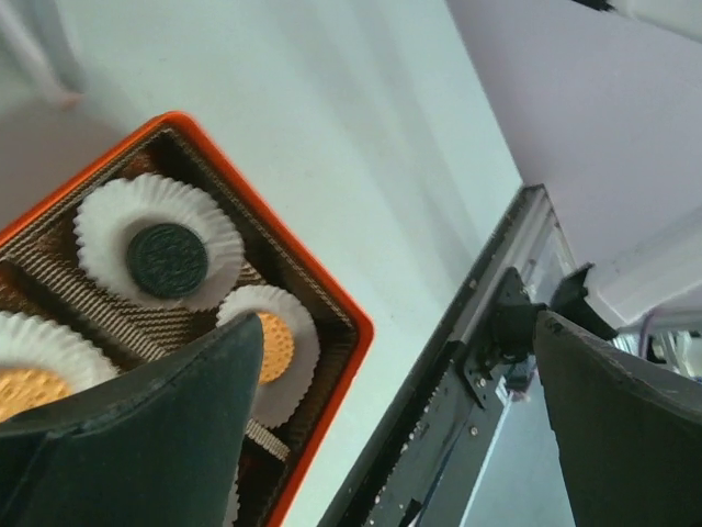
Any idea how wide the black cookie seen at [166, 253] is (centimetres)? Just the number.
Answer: 4.6
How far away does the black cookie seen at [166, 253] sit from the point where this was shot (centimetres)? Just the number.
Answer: 28.2
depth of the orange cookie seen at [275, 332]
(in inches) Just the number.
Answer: 13.0
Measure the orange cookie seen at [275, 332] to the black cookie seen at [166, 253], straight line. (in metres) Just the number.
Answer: 0.090
